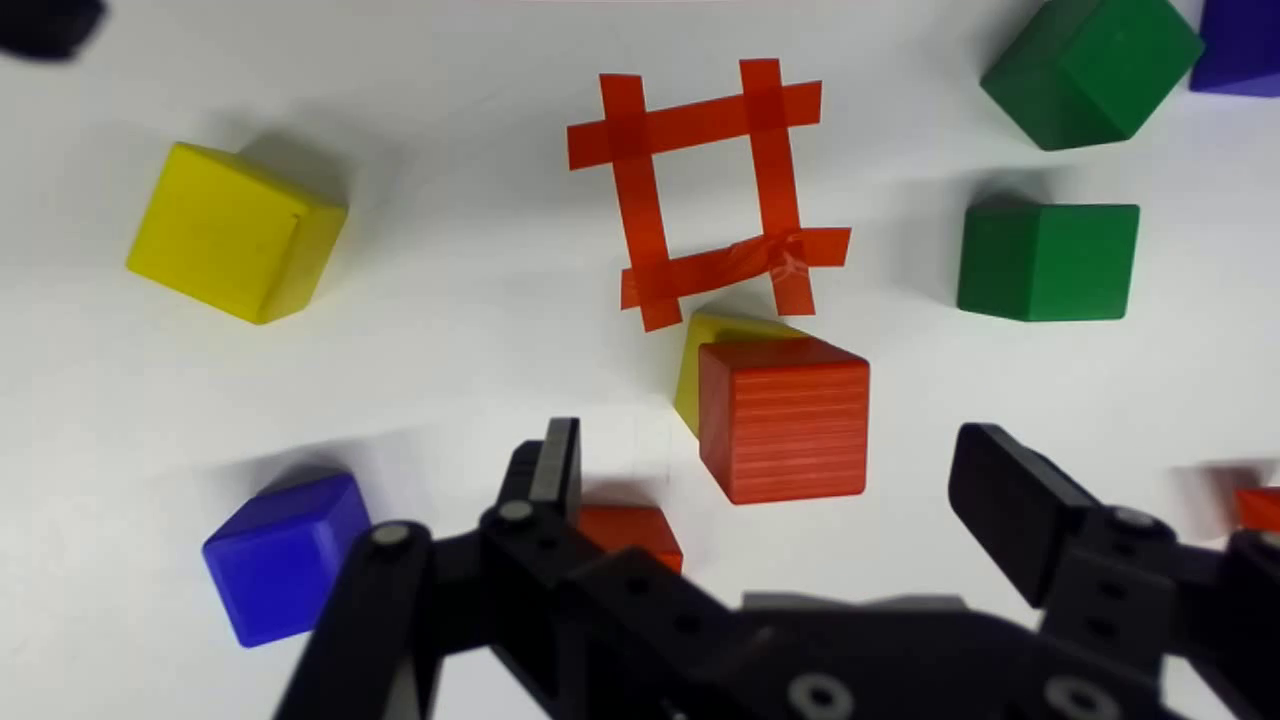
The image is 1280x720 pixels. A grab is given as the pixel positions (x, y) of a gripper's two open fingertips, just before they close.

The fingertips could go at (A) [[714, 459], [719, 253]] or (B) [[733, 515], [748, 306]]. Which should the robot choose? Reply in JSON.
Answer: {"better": "B", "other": "finger_hits_object"}

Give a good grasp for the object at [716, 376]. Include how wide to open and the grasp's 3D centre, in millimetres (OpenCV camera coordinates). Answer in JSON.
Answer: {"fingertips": [[759, 310], [798, 503]], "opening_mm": 79, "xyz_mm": [57, 19, 260]}

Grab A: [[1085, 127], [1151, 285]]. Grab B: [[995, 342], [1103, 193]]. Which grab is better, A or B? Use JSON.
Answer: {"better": "B", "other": "slips"}

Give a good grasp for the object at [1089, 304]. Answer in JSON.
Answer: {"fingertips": [[1001, 177], [1066, 336]]}

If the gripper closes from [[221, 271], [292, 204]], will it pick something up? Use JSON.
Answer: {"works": false, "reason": "too_narrow"}

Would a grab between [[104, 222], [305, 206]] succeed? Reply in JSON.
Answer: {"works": false, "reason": "finger_hits_object"}

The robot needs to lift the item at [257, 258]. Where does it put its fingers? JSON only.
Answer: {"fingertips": [[176, 313], [337, 162]]}

